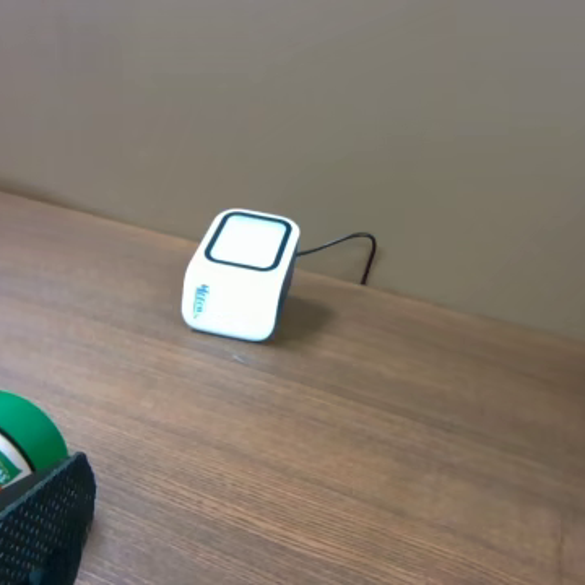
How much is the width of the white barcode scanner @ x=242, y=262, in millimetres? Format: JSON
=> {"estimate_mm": 94}
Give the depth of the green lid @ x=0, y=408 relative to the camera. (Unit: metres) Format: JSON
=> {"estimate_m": 0.274}
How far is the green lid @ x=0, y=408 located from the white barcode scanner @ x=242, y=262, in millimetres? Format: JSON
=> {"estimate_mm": 253}
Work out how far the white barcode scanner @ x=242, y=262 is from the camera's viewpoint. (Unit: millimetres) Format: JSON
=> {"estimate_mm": 496}
